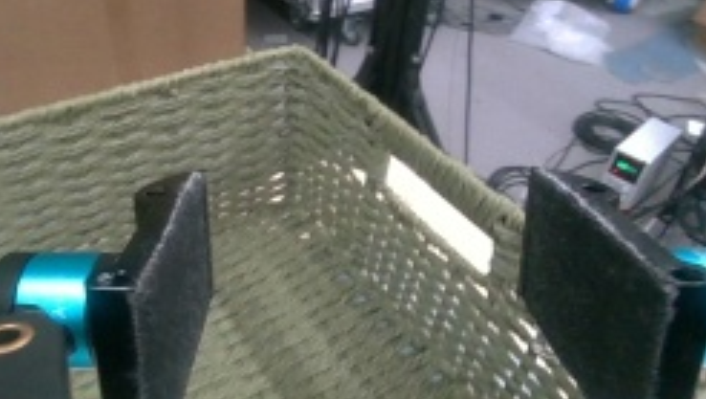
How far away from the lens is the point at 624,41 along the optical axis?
2.33 m

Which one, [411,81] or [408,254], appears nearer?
[408,254]

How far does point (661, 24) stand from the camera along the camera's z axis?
2.49 meters

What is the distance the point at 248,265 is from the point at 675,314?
1.042ft

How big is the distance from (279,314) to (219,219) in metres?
0.08

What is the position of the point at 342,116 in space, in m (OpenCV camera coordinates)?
(-0.006, -0.045, 0.338)

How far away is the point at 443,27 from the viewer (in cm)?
228.1

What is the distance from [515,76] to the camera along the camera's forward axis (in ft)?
6.75

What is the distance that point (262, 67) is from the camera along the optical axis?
0.35 m

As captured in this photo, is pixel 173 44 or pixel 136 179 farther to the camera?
pixel 173 44

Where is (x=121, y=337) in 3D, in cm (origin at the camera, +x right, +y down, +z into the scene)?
(-2.7, 1.6, 7.1)

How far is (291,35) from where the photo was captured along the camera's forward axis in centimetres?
203.1

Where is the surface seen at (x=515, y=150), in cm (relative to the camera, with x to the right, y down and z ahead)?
(43.5, -13.3, 173.1)

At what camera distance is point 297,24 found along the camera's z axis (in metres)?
2.04

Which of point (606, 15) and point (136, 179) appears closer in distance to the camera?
point (136, 179)

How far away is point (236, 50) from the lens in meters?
1.84

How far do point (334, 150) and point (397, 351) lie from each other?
0.383 ft

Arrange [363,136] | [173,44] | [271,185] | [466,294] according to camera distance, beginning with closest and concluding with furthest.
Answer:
1. [466,294]
2. [363,136]
3. [271,185]
4. [173,44]

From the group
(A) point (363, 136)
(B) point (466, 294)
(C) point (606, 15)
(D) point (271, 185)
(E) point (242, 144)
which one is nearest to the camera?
(B) point (466, 294)

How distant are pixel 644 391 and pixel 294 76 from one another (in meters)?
0.30

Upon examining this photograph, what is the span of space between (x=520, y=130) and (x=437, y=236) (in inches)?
62.21

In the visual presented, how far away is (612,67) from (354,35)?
0.88 m

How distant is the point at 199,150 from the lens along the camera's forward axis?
35.3 centimetres
